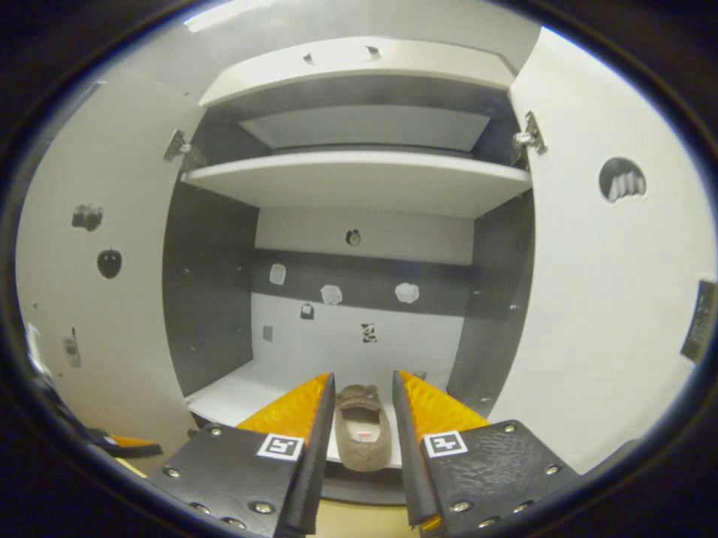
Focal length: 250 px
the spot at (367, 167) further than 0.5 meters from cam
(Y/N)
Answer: N
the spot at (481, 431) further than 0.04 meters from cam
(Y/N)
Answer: Y
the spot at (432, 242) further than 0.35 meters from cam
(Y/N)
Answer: Y
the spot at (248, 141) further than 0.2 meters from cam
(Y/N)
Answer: Y
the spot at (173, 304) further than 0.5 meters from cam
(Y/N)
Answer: N
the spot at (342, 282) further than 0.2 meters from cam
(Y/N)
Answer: Y
